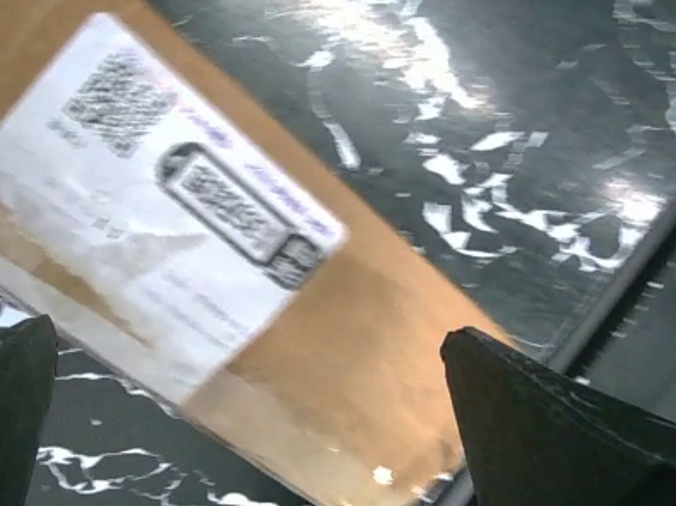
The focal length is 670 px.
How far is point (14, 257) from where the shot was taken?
5.63 inches

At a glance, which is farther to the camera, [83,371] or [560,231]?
[560,231]

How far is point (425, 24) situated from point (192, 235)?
0.120m

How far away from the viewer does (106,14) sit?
131 millimetres

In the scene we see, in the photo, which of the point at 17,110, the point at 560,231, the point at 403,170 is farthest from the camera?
the point at 560,231

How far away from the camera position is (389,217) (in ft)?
0.808

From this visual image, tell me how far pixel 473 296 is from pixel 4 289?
0.178m

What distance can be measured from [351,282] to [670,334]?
19.3 cm

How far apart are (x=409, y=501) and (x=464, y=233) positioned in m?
0.104

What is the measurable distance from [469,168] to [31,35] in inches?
6.41

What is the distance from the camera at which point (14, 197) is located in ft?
0.451

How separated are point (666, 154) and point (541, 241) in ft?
0.189

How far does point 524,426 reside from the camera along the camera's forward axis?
0.111 meters

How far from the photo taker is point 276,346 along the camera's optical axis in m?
0.167

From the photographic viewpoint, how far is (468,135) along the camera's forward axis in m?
0.243

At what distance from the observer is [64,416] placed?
0.785 feet

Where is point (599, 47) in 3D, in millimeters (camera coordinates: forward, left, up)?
(245, -92, 73)

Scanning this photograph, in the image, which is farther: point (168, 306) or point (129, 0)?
point (168, 306)

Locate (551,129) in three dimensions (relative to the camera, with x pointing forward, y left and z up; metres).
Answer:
(0.252, -0.077, 0.045)

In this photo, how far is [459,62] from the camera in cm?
23.3

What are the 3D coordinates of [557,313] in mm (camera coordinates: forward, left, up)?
(282, -88, -25)

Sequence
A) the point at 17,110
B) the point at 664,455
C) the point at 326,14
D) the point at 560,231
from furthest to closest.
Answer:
the point at 560,231, the point at 326,14, the point at 17,110, the point at 664,455

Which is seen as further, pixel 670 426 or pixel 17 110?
pixel 17 110
